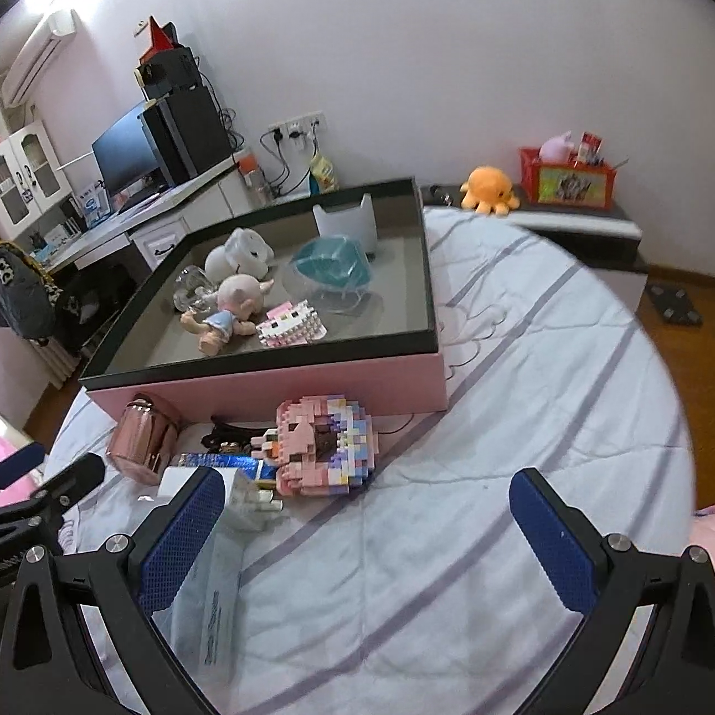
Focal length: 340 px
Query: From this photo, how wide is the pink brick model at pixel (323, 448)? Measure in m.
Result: Approximately 0.066m.
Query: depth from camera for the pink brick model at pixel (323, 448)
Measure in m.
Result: Maybe 0.167m.
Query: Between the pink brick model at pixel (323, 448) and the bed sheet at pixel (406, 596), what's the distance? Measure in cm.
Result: approx 8.3cm
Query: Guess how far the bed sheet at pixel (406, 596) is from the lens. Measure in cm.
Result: Somewhere near 12.8cm.
